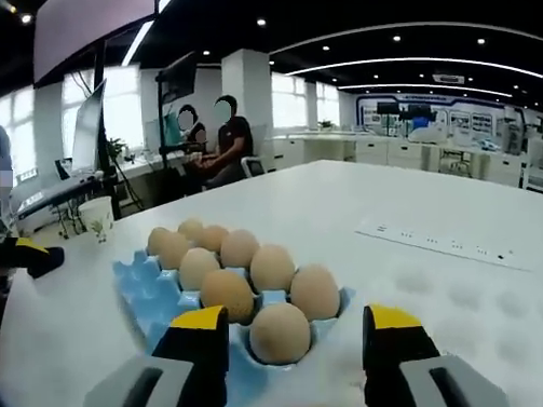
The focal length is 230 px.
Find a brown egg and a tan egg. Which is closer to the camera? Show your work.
Brown egg: pixel (273, 267), depth ≈ 18.6 cm
Tan egg: pixel (225, 288), depth ≈ 14.8 cm
Comparison: 14.8 < 18.6
Answer: tan egg
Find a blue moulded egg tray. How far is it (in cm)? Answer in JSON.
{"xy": [153, 296], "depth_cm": 17.0}
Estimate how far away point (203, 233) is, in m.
0.243
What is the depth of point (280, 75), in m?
5.526
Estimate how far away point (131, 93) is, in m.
3.230
